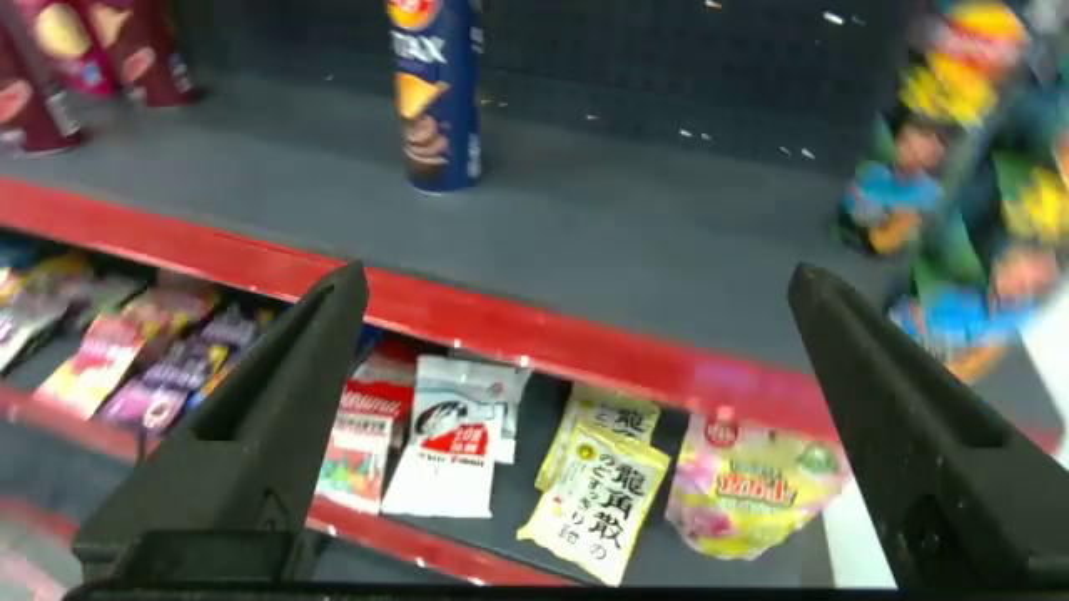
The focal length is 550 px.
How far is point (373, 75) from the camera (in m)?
0.655
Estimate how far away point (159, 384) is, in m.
0.813
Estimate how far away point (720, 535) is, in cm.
65.8
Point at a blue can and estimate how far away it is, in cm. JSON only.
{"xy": [436, 32], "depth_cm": 39.0}
